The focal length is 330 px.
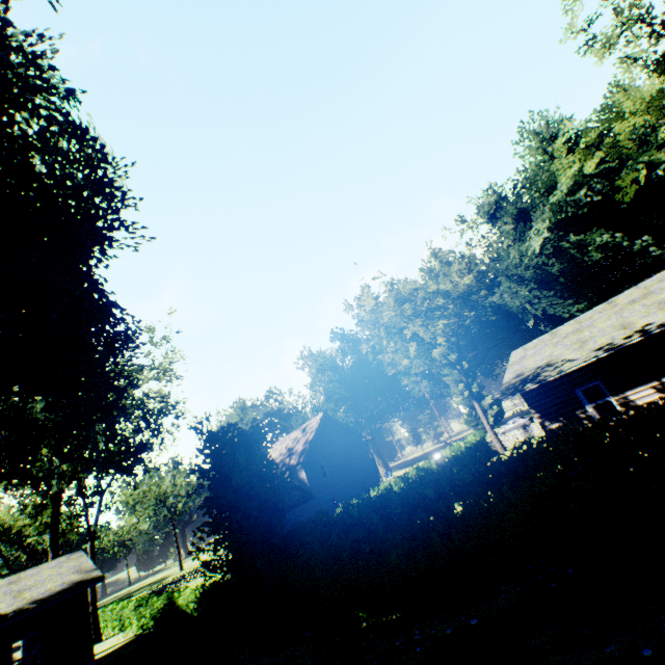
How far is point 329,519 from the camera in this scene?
39.3ft

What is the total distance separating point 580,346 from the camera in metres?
14.9

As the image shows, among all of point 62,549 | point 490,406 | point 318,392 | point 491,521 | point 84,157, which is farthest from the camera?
point 318,392

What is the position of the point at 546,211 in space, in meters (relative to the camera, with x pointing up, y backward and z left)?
(16.85, -46.28, -29.72)

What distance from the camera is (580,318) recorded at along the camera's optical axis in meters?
18.3

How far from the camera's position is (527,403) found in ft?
52.5

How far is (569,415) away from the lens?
14.8 metres

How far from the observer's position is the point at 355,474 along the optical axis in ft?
126

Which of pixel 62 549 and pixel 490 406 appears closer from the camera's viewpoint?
pixel 62 549

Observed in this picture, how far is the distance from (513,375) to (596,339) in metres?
3.96

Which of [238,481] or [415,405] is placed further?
[415,405]

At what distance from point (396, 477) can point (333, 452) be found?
47.4ft

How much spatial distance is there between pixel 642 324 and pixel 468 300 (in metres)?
22.0

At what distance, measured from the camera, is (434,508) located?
353 inches

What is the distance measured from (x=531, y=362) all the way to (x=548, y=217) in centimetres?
3894

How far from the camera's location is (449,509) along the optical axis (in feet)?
28.5

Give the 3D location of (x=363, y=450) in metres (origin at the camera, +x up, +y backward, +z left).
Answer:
(-14.55, -41.03, -3.78)

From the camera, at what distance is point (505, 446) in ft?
116

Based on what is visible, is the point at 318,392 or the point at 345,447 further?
the point at 318,392

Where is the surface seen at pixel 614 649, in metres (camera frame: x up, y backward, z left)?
(-2.83, -2.96, -2.51)

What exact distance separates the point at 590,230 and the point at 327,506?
51.8 m

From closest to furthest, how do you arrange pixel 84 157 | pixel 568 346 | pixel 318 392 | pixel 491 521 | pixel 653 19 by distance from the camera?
pixel 491 521 < pixel 84 157 < pixel 568 346 < pixel 653 19 < pixel 318 392

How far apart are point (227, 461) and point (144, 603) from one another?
21669mm
